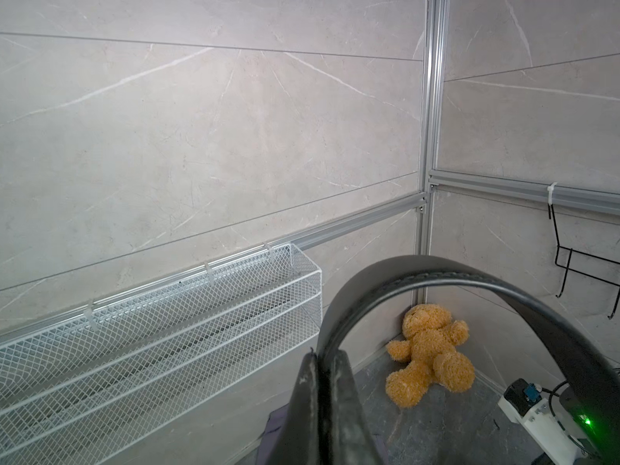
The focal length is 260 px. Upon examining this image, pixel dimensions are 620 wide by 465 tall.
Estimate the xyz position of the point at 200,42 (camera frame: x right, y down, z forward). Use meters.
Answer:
(-0.150, -0.246, 0.358)

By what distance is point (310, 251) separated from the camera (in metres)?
0.561

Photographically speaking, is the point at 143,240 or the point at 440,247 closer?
the point at 143,240

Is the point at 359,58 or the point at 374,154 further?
the point at 374,154

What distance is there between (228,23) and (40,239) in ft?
1.172

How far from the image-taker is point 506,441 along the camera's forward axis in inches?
21.16

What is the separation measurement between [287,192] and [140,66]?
26.5 centimetres

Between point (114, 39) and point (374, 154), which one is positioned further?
point (374, 154)

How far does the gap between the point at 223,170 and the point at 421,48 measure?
1.675 feet

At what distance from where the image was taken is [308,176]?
0.507 metres

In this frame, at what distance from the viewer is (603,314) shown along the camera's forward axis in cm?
45.8

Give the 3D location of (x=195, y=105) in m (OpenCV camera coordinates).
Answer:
(-0.163, -0.170, 0.376)

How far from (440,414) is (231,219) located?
621 millimetres

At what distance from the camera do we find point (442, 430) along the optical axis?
22.60 inches

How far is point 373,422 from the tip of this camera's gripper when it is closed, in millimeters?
644

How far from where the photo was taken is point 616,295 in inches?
17.10

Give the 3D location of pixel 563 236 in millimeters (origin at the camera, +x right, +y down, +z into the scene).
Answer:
(496, 8, 477)

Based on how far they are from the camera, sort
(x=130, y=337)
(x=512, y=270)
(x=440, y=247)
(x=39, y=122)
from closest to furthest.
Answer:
(x=39, y=122)
(x=130, y=337)
(x=512, y=270)
(x=440, y=247)

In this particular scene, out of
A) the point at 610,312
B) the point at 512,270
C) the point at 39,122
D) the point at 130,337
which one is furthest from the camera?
the point at 512,270

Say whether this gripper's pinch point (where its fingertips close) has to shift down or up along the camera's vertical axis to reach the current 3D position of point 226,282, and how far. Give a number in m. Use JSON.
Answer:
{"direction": "down", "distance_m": 0.032}

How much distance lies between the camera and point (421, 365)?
0.632 meters

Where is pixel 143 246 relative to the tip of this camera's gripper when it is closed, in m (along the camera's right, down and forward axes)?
(-0.248, -0.029, 0.300)

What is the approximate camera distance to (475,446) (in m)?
0.541

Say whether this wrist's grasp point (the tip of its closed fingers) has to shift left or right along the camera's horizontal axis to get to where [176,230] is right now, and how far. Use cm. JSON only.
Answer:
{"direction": "left", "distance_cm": 21.0}

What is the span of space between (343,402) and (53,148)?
0.415 metres

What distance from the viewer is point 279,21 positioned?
0.402 m

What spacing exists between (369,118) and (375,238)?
273 mm
